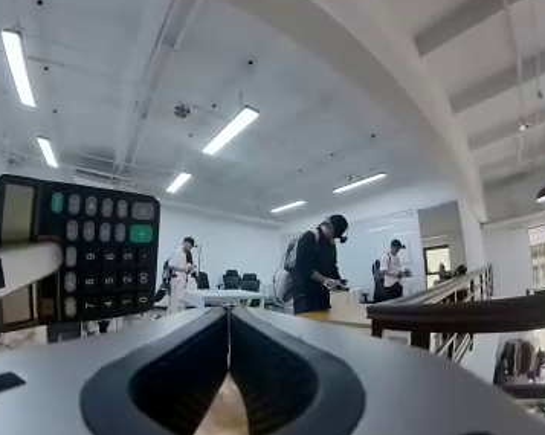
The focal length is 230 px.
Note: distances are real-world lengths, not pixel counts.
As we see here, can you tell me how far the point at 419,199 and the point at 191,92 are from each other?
5.256 m

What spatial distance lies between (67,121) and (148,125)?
1.584 meters

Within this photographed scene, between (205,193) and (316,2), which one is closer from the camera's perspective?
(316,2)

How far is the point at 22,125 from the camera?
268.4cm

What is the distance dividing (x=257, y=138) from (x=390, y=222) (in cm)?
381.9

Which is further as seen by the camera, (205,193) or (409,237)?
(205,193)

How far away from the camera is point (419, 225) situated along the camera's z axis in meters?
5.103

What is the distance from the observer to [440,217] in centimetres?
473.2

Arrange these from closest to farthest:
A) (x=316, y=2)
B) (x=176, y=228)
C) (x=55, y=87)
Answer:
1. (x=316, y=2)
2. (x=55, y=87)
3. (x=176, y=228)

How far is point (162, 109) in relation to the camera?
10.801 feet

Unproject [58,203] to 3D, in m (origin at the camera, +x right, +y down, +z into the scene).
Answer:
(-0.160, -0.007, 0.129)

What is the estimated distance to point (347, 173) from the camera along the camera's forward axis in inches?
246.17

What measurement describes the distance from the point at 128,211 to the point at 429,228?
19.757 feet

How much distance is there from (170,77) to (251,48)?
123.3 cm

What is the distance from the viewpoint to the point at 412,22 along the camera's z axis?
2.201 m

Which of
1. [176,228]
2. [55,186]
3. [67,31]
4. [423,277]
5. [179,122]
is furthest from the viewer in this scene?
[176,228]

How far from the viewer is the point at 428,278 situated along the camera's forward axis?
512.2cm

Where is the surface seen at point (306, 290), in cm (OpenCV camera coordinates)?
(33.5, 71.1, 224.4)

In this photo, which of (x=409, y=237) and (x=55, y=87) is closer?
(x=55, y=87)

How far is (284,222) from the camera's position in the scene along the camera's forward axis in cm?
754.8

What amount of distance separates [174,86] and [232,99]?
95.4cm

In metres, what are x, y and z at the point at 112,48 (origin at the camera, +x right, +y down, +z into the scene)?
(-1.848, -2.033, 1.904)

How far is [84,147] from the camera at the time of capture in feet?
12.683
